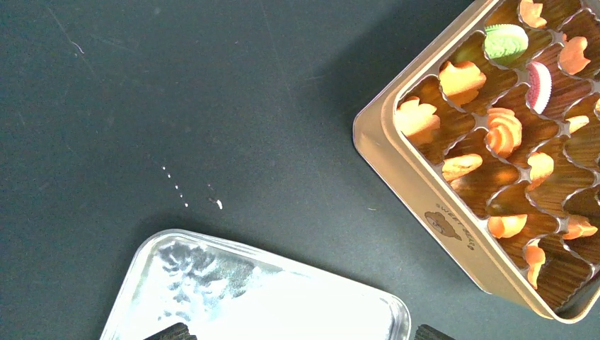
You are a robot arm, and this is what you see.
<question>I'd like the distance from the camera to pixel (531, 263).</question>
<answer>Judging by eye, pixel (531, 263) is 19.8 cm from the camera.</answer>
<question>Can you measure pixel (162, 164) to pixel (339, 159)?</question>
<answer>From pixel (162, 164) to pixel (339, 159) it is 11.6 cm.</answer>
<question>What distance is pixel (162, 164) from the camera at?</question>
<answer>Measured from the camera, pixel (162, 164) is 19.0 cm away.</answer>
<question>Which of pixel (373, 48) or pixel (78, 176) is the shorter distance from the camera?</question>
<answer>Depth-wise, of pixel (373, 48) and pixel (78, 176), the nearer is pixel (78, 176).</answer>
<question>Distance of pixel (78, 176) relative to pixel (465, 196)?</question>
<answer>distance from pixel (465, 196) to pixel (78, 176) is roughly 23.8 cm</answer>
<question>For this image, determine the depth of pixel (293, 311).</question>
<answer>The camera depth at pixel (293, 311) is 20.1 cm.</answer>
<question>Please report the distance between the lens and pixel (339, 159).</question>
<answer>The camera depth at pixel (339, 159) is 21.6 cm.</answer>
